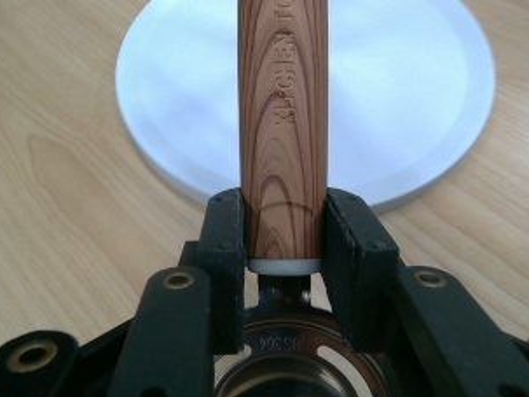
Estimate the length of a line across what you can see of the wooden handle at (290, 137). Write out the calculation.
Actual size ≈ 2.3 cm
Edge pixels: (240, 137), (327, 137)
Size in pixels = 327 − 240 = 87 px
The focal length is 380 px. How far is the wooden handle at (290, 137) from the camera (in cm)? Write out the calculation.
Distance = focal length × actual size ÷ size in pixels = 380 × 2.3 ÷ 87 = 10.0 cm
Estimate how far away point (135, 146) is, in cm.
20.1
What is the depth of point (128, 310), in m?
0.160
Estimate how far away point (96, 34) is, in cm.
24.4
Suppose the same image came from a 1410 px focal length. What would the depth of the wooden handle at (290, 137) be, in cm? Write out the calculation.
Distance = focal length × actual size ÷ size in pixels = 1410 × 2.3 ÷ 87 = 37.3 cm
